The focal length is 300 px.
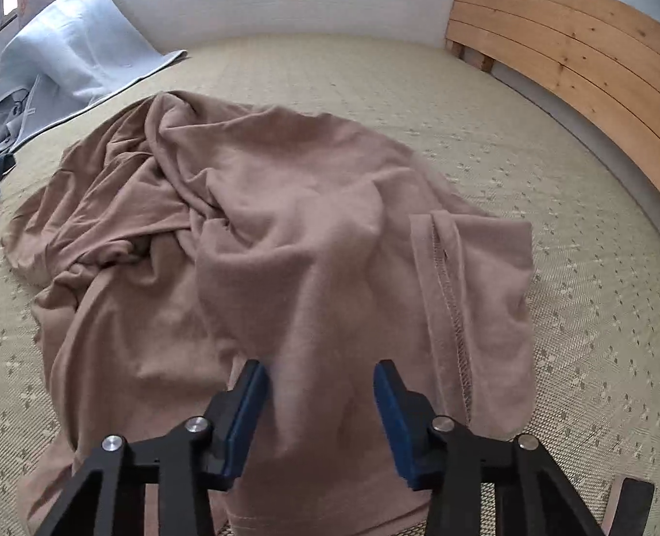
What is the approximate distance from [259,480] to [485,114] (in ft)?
1.853

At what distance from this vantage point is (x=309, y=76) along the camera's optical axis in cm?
43.9

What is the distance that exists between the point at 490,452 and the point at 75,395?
175mm

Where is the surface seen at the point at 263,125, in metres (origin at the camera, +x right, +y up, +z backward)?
(-0.057, 0.125, -0.233)

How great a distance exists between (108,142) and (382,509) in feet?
1.191

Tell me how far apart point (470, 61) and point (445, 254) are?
1.152 metres

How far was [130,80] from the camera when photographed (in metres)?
0.501

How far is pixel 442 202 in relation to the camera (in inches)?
8.31

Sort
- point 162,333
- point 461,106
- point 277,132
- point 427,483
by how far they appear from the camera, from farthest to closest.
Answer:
1. point 461,106
2. point 277,132
3. point 162,333
4. point 427,483

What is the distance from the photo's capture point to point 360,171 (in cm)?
23.1

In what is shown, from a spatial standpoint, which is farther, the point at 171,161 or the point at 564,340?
the point at 171,161

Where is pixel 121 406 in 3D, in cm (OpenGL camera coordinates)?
(-10.6, -6.8, -11.1)

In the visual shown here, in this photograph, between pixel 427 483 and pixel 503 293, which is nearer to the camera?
pixel 427 483

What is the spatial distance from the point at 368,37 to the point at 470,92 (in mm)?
635

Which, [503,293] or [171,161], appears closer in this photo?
[503,293]

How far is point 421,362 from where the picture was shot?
0.138 metres

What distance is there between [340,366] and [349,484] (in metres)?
0.053

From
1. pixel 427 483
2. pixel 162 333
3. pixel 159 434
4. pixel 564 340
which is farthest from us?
pixel 564 340

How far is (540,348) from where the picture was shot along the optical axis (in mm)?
159

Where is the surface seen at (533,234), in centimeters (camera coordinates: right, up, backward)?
(19.1, 3.5, -22.9)

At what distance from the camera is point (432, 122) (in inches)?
13.75

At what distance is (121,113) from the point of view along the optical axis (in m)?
0.226

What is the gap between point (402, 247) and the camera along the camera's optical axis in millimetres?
178
